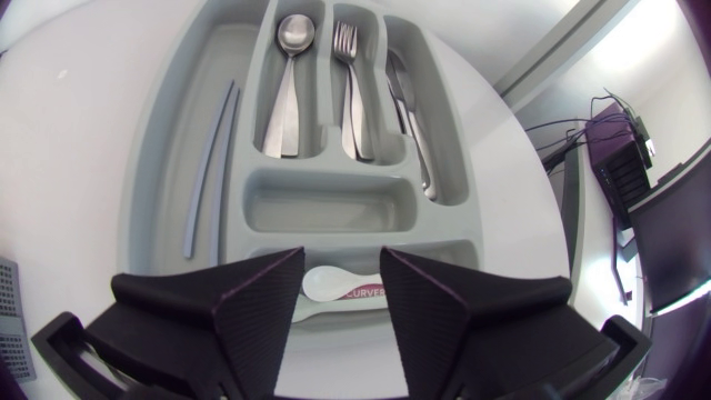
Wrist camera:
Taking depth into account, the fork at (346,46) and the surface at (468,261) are 276 mm apart.
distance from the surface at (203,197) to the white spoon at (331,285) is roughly 122 mm
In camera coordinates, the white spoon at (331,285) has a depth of 183 mm.
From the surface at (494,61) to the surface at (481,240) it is 642 mm.
